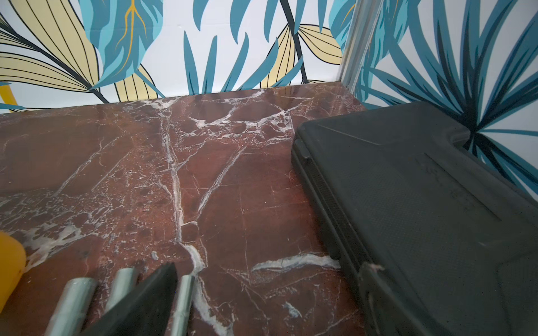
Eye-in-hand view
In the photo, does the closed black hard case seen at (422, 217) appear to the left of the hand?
nope
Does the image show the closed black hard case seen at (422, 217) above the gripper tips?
yep
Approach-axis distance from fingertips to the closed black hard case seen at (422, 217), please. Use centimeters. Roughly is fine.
5cm
